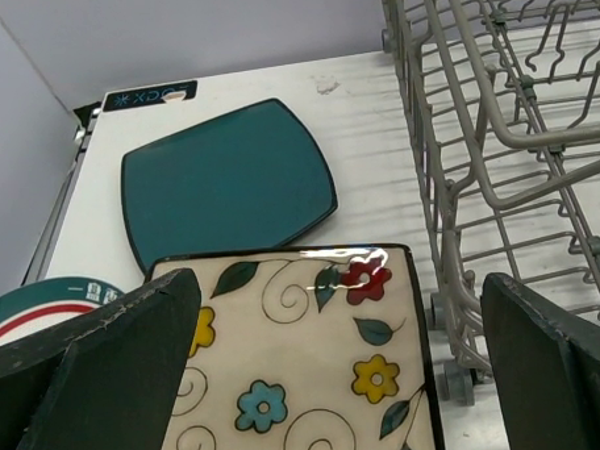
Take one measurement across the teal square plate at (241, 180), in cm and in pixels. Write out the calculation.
True size ≈ 18.5 cm
Edge pixels: (125, 222), (321, 156)
Size in pixels = √((321 − 125)² + (222 − 156)²) = 207 px
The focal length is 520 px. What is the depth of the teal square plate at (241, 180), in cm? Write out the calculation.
Depth = focal length × true size / size in pixels = 520 × 18.5 / 207 = 46.5 cm
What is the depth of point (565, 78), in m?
0.507
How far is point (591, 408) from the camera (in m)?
0.079
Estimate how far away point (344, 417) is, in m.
0.341
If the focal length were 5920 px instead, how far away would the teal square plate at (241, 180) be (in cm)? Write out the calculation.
Depth = focal length × true size / size in pixels = 5920 × 18.5 / 207 = 529.1 cm
